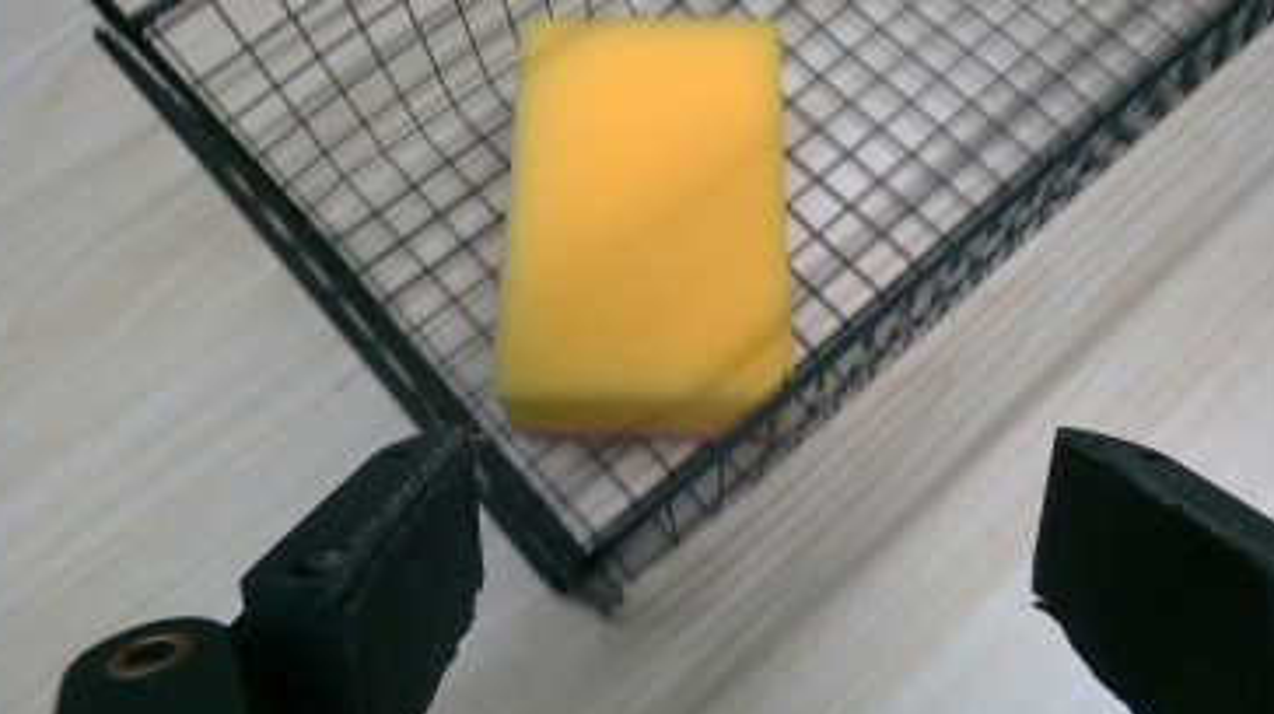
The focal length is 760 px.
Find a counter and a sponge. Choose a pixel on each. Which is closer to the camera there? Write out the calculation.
Counter: at (145, 351), depth ≈ 21.3 cm
Sponge: at (649, 218), depth ≈ 18.5 cm
Compare the depths: 18.5 < 21.3
Closer: sponge
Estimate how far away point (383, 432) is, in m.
0.20
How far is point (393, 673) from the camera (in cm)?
7.1
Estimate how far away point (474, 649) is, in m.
0.19
